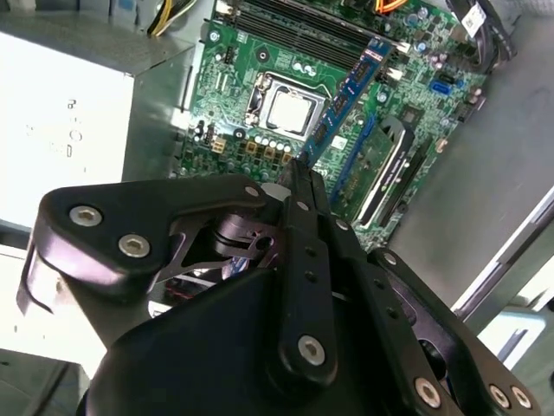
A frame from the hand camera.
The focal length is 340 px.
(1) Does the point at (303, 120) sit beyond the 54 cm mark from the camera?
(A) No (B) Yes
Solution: (A) No
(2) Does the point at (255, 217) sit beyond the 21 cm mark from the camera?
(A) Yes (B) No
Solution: (B) No
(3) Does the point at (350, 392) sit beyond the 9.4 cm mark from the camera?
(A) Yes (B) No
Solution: (B) No
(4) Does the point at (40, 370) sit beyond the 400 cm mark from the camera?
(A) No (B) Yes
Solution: (A) No
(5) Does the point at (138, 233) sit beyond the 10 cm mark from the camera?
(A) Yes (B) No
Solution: (B) No
